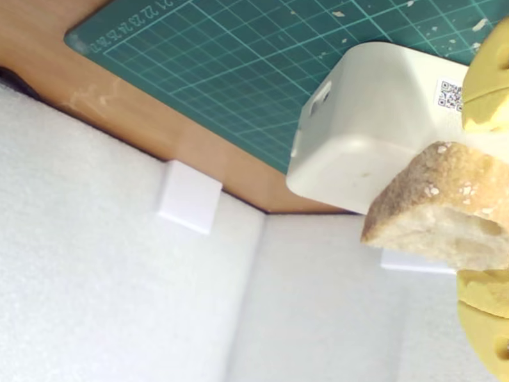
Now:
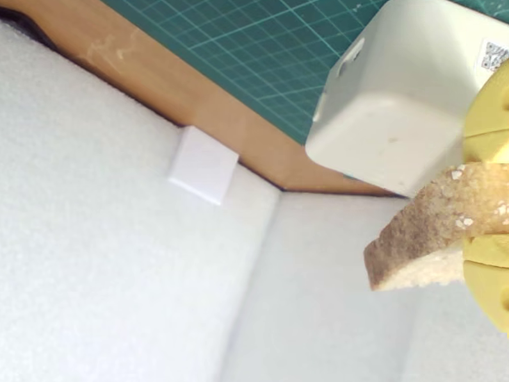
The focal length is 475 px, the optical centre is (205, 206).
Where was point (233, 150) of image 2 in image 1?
[216, 180]
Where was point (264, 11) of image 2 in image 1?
[237, 60]
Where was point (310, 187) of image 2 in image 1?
[293, 209]
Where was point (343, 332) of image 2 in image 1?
[338, 348]
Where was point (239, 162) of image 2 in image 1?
[223, 190]
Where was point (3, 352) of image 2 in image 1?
out of view
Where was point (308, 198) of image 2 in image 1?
[292, 219]
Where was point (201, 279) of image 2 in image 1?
[196, 307]
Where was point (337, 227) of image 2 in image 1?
[322, 245]
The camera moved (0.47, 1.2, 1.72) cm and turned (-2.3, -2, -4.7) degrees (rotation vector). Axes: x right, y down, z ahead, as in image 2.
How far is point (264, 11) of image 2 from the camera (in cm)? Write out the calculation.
In image 1: (237, 60)
Lens distortion: small
Corrected for the turn = (237, 60) rotated by (2.3, 2, 4.7) degrees = (267, 42)
Shift in y = 42 − 11 = 31 px
Pixels from centre = 42 − 206 = -164 px
Depth = (focal length × move down − pixels from centre × move ahead) / shift = (475 × 1.2 − (-164) × 1.72) / 31 = (570 − (-282.08)) / 31 = 852.08 / 31 = 27.5 cm
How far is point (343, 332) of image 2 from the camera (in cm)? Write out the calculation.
In image 1: (338, 348)
Lens distortion: small
Corrected for the turn = (338, 348) rotated by (2.3, 2, 4.7) degrees = (343, 340)
Shift in y = 340 − 332 = 8 px, too small to triangulate
Depth by eye ≈ 50.2 cm
